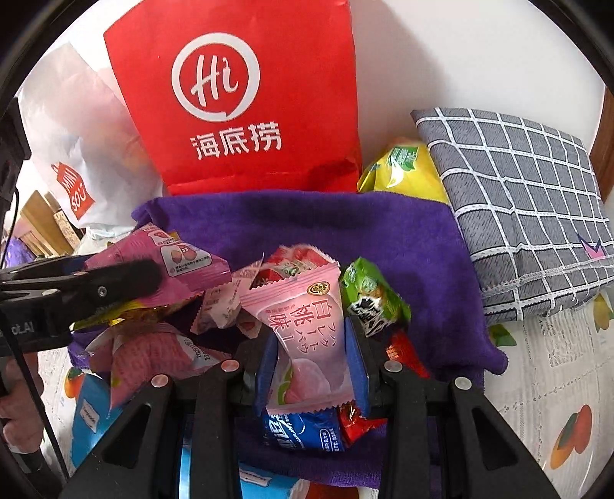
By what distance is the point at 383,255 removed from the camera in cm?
18.8

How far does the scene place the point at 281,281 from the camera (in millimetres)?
122

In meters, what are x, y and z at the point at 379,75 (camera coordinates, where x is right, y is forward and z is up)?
(0.077, 0.201, 0.213)

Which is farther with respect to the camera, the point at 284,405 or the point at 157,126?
the point at 157,126

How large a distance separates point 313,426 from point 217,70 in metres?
0.253

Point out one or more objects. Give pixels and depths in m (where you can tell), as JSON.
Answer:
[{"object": "pale pink peach candy packet", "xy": [307, 326], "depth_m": 0.106}, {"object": "folded grey checked cloth", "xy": [518, 199]}, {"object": "yellow pouch", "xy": [402, 168], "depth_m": 0.203}]

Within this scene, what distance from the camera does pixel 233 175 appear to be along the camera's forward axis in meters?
0.218

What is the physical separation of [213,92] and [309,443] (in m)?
0.257

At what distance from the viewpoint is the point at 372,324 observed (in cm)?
12.5

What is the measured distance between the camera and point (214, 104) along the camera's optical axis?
0.157 meters

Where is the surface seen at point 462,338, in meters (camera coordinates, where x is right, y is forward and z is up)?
(0.091, 0.116, -0.047)

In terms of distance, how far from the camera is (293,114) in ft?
0.536

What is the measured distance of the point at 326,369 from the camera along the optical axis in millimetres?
102

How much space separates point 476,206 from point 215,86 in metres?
0.235

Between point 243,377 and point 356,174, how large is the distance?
19.6 centimetres

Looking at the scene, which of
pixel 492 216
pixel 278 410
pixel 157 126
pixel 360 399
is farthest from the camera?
pixel 157 126

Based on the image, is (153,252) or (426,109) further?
(426,109)

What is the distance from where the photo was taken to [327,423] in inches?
4.11
